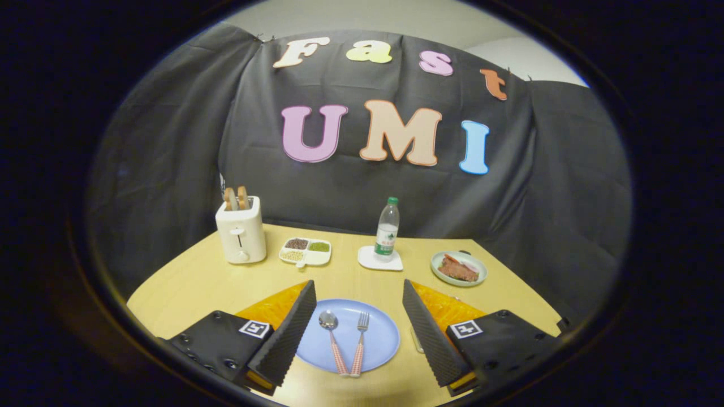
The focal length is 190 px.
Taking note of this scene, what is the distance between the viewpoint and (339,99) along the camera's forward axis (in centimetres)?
65.4

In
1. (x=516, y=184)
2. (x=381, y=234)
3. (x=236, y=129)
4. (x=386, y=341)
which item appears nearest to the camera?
(x=386, y=341)

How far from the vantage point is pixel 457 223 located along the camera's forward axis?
850mm

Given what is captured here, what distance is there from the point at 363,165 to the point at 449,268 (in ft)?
1.86

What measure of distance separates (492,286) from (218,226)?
809 millimetres

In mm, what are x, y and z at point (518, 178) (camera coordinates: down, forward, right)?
(-209, 749, 844)

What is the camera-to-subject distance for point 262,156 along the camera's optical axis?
718 mm

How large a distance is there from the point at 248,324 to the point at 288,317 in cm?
2.6

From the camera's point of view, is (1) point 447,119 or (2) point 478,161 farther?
(2) point 478,161

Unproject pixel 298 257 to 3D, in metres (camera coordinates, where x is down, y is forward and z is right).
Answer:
(0.153, 0.497, -0.193)

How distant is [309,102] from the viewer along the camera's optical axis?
2.128ft

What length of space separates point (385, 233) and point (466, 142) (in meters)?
0.65

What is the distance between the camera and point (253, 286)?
0.36 m

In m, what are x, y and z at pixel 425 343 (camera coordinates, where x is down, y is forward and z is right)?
(0.086, 0.074, 0.034)

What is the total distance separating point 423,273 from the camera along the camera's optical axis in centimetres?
52.2

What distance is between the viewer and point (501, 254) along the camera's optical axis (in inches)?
33.89

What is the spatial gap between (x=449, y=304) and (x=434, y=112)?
867 millimetres

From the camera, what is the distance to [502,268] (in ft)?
1.75

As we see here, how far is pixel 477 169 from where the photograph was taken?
2.549ft

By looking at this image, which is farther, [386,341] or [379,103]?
[379,103]

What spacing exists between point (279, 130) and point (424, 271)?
0.85m

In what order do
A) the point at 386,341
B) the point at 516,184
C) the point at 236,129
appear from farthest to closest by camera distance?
1. the point at 516,184
2. the point at 236,129
3. the point at 386,341

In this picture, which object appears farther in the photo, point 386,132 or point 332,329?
point 386,132
